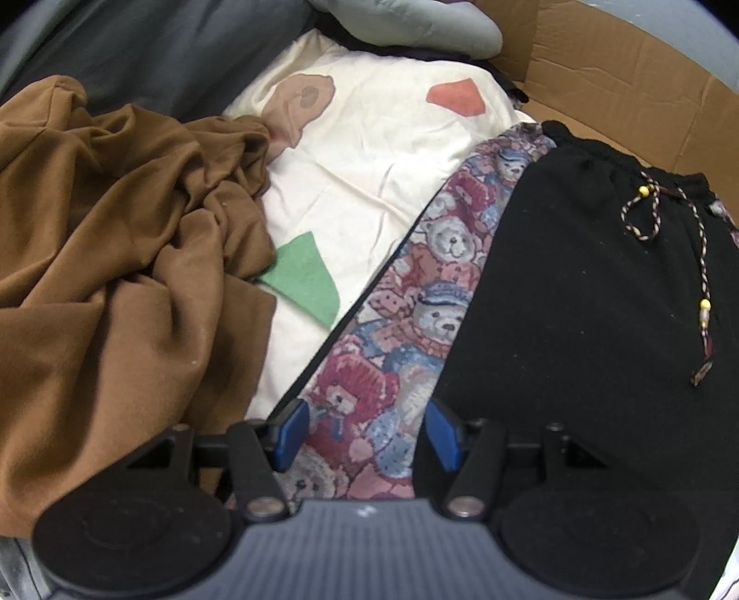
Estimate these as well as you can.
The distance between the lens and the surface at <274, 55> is 29.7 centimeters.
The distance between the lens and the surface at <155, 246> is 18.4 centimeters.
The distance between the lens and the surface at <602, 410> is 17.6 centimeters.
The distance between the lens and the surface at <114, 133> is 17.1 centimeters.
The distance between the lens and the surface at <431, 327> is 19.8 centimeters.
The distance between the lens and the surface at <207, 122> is 24.8 centimeters.
